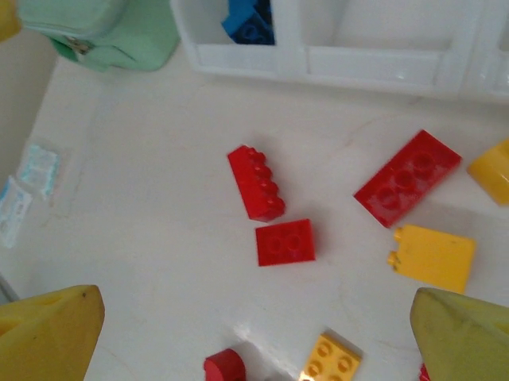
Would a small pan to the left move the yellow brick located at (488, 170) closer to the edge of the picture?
yes
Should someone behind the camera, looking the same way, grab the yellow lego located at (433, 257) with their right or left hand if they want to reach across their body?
left
